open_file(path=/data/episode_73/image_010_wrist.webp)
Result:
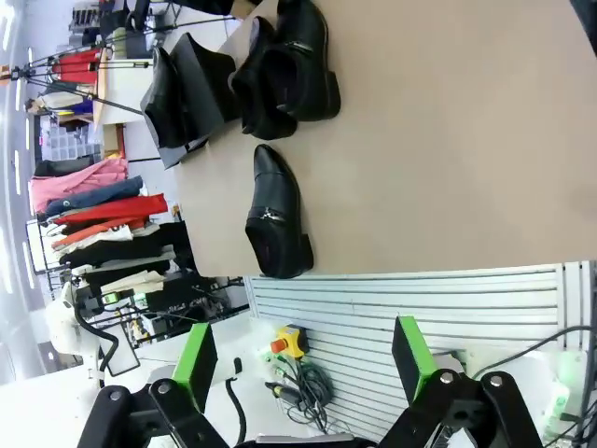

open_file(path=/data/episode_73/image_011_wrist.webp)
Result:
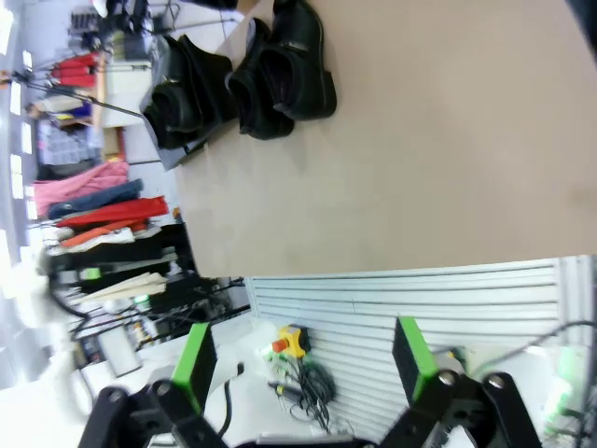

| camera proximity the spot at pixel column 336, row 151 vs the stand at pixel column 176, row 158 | The spot at pixel column 336, row 151. |
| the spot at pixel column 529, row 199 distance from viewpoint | 331 millimetres. |
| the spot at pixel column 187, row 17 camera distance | 2898 millimetres. |
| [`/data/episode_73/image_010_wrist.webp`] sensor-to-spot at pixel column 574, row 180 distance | 284 millimetres. |
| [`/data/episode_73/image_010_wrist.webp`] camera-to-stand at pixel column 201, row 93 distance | 719 millimetres. |
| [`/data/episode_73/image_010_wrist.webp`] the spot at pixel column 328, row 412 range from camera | 968 millimetres. |
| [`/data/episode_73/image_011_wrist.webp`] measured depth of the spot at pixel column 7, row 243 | 3569 millimetres. |
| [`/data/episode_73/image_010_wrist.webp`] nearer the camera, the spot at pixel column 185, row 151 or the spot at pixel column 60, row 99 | The spot at pixel column 185, row 151. |
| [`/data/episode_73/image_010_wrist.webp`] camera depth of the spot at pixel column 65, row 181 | 1793 millimetres. |
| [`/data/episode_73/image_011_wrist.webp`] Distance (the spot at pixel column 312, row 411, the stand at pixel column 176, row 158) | 899 millimetres. |
